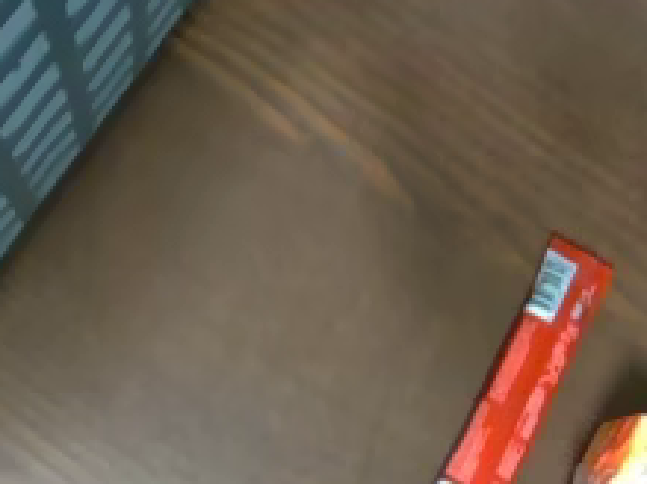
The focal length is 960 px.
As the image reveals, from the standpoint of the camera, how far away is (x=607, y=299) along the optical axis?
443 millimetres

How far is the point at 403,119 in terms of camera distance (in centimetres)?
45.7

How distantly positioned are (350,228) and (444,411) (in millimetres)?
93

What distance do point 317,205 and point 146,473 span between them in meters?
0.137

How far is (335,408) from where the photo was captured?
16.71 inches

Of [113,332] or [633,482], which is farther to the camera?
[113,332]

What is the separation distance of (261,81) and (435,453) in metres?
0.189

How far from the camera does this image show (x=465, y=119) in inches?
18.09

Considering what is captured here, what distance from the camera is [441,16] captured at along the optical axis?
18.55 inches

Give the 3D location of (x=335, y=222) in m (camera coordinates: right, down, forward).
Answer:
(0.007, -0.009, 0.444)

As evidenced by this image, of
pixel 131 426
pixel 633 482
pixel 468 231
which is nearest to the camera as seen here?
pixel 633 482

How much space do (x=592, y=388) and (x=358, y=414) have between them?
4.26 inches

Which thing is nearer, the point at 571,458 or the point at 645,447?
the point at 645,447

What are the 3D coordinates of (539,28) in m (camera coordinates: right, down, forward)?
(0.109, -0.108, 0.473)

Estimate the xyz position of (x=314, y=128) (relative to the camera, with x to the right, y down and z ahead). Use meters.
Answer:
(-0.003, -0.053, 0.453)

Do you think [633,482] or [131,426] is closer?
[633,482]

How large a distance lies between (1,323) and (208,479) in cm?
10.9

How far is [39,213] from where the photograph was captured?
0.436 metres

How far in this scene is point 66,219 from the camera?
0.436m

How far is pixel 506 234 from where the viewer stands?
1.467 ft

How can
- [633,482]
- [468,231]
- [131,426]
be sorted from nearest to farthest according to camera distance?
1. [633,482]
2. [131,426]
3. [468,231]

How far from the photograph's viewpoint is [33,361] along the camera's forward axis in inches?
16.62

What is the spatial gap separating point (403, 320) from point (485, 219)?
0.062 metres
